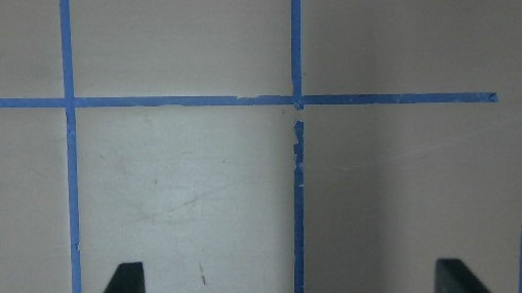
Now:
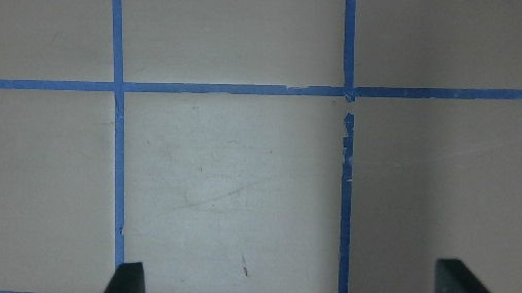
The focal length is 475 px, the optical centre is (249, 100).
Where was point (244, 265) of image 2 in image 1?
[202, 274]
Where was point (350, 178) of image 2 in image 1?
[301, 184]
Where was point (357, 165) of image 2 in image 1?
[308, 171]
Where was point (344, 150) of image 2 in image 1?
[294, 156]
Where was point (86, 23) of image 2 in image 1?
[34, 39]
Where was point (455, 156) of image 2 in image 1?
[400, 158]
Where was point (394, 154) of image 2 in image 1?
[342, 158]
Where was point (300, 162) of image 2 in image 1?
[254, 170]
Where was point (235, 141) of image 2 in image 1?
[189, 152]
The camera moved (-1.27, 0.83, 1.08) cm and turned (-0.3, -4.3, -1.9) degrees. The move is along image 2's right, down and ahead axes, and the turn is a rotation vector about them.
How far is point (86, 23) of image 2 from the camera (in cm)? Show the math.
Match in image 1: (34, 39)
Lens distortion: small
With the camera's turn undone = (34, 39) rotated by (0.3, 4.3, 1.9) degrees = (78, 32)
Shift in y = 32 - 23 = 9 px, too small to triangulate
Depth by eye ≈ 49.9 cm
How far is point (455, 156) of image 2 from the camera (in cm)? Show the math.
Match in image 1: (400, 158)
Lens distortion: small
With the camera's turn undone = (400, 158) rotated by (0.3, 4.3, 1.9) degrees = (438, 163)
Shift in x = 438 - 455 = -17 px
Pixels from centre = 438 - 249 = 189 px
Depth = (focal length × move right - pixels from centre × move ahead) / shift = (475 × (-1.27) - 189 × 1.08) / (-17) = (-603.25 - 204.12) / (-17) = -807.37 / (-17) = 47.5 cm
